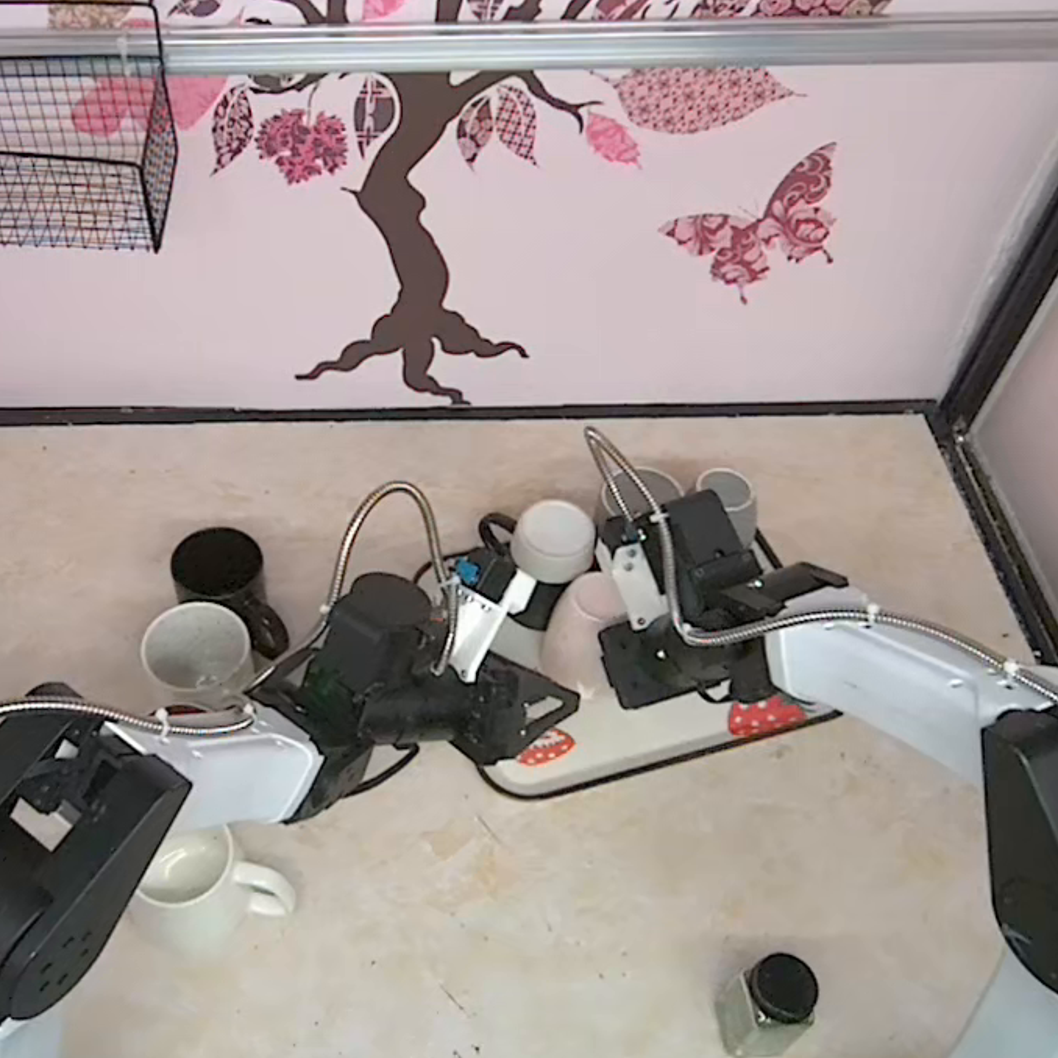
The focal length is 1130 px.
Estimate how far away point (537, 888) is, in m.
0.905
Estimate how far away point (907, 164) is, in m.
1.086
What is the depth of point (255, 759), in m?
0.633
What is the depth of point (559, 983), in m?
0.860
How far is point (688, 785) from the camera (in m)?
0.958
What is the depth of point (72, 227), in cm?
89.2
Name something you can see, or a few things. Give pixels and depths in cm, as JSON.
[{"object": "horizontal aluminium rail back", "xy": [381, 44], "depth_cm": 94.5}]
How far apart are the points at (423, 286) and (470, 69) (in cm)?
23.8
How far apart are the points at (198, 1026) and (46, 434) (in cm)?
64.1
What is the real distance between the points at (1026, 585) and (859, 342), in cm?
30.6
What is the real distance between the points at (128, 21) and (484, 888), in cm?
76.6
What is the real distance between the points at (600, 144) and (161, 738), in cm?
74.0
